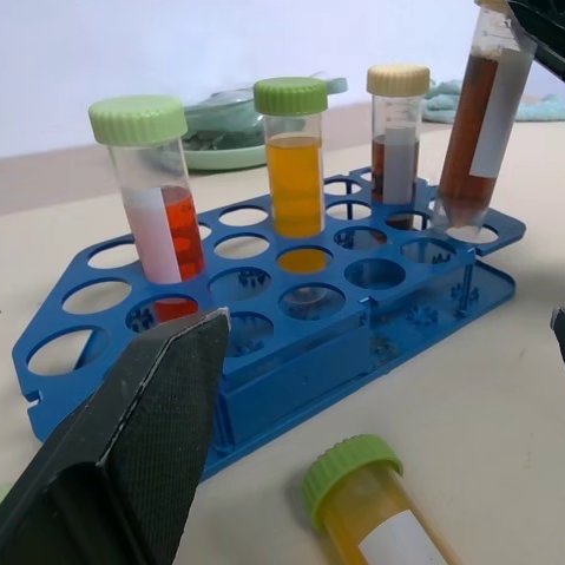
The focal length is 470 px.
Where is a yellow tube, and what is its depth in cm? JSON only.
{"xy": [373, 512], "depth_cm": 13.6}
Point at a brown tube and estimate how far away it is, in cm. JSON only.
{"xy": [478, 130], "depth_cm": 21.1}
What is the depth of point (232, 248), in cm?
26.0
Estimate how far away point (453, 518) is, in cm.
15.6
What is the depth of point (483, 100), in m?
0.203
